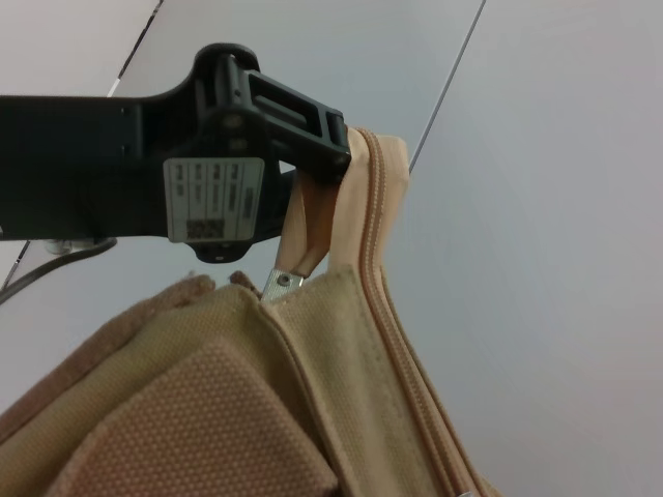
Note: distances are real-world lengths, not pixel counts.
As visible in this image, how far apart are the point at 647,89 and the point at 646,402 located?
0.758 ft

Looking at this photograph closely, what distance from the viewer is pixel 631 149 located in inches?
18.10

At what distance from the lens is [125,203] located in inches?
8.35

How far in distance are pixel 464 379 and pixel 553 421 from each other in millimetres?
64

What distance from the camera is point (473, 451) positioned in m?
0.426

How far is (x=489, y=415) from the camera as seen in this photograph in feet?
1.412

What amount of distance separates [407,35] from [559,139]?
0.188m

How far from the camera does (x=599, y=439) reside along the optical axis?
1.305ft

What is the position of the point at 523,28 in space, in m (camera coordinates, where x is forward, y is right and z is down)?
(0.539, 0.158, -0.189)

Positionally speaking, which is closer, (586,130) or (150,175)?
(150,175)

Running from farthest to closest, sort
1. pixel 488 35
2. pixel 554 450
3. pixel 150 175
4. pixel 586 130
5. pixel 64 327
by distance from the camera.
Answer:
pixel 64 327
pixel 488 35
pixel 586 130
pixel 554 450
pixel 150 175

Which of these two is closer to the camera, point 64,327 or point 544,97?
point 544,97

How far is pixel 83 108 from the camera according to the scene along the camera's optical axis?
0.202m

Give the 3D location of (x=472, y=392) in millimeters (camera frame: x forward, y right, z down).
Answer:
(441, 94, 100)

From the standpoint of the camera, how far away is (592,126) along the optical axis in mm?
479

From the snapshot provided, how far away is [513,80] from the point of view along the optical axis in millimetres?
524

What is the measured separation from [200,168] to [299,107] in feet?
0.122

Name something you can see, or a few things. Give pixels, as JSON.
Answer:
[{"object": "zipper", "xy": [391, 334]}]
